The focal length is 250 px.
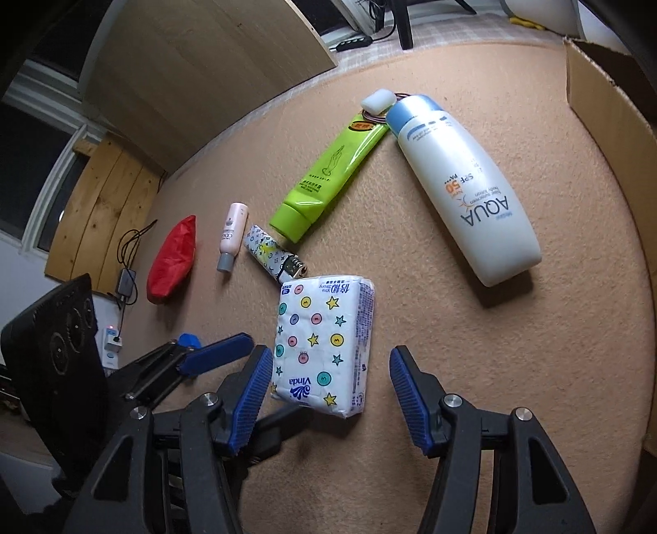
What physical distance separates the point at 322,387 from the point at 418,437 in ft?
0.189

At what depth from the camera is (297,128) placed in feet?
0.829

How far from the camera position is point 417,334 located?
0.421 feet

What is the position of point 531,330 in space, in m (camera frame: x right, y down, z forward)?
(0.100, 0.022, 0.095)

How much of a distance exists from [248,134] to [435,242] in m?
0.340

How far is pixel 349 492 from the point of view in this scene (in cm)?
11.8

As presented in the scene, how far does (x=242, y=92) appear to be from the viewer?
0.330 m

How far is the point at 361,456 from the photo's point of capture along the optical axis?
0.123 metres

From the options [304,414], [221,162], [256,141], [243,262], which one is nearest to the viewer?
[304,414]

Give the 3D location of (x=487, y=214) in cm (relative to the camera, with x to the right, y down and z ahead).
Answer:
(7.3, -3.3, 9.7)

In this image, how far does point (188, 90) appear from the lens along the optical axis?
318 millimetres

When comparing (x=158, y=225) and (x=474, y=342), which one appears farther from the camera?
(x=158, y=225)

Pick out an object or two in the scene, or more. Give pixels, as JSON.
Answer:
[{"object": "wooden board", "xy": [205, 70]}]

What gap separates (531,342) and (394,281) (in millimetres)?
85

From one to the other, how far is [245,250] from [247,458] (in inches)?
7.44

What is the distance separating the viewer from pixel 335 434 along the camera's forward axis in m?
0.136

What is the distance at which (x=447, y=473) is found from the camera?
4.5 centimetres
